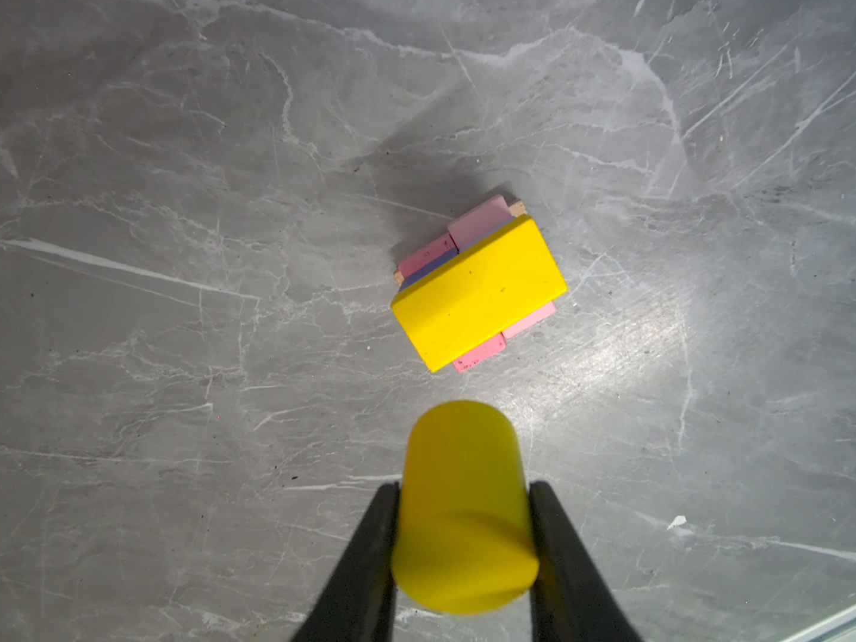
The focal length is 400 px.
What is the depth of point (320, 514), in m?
0.254
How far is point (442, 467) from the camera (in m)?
0.085
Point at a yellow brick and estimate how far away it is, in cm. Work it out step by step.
Location: (500, 280)
Endpoints: (408, 336), (549, 250)
Size in the image = sqrt((549 - 408)^2 + (336 - 250)^2) = 165 px
Actual size: about 5.9 cm
Depth = focal length * actual size / size in the image = 400 * 5.9 / 165 = 14.3 cm
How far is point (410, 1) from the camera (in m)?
0.193
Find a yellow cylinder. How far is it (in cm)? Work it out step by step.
Location: (464, 558)
Endpoints: (397, 518), (527, 497)
Size in the image = sqrt((527 - 397)^2 + (518 - 497)^2) = 132 px
Actual size: about 2.7 cm
Depth = focal length * actual size / size in the image = 400 * 2.7 / 132 = 8.2 cm
